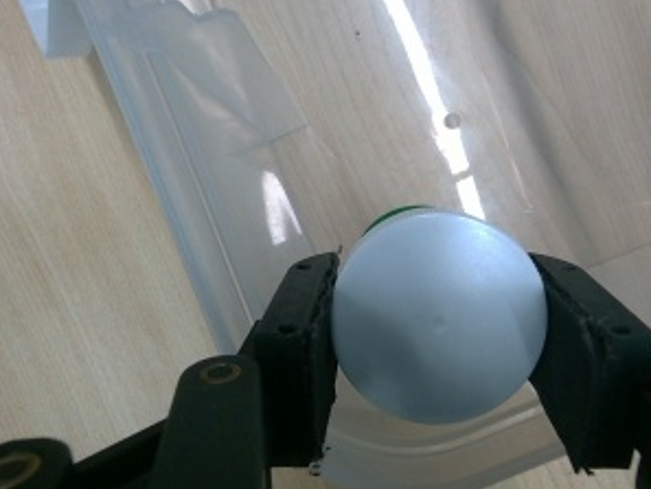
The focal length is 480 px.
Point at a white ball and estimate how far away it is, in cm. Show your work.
Pixel: (439, 312)
Edge pixels: (332, 316), (546, 316)
Apparent size = 546 - 332 = 214 px
Physical size ≈ 3.9 cm
Depth = focal length · physical size / apparent size = 480 · 3.9 / 214 = 8.7 cm
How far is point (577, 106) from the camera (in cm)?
18.1
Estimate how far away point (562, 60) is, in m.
0.180
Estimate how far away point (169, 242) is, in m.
0.182
